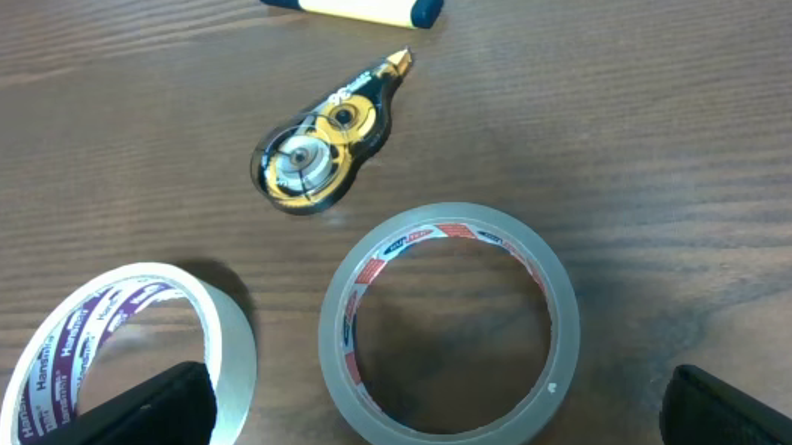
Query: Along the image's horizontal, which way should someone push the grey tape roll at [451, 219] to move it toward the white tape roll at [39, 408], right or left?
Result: left
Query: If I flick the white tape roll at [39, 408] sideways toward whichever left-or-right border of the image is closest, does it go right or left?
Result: left
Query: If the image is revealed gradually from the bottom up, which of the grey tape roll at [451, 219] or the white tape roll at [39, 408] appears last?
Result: the grey tape roll
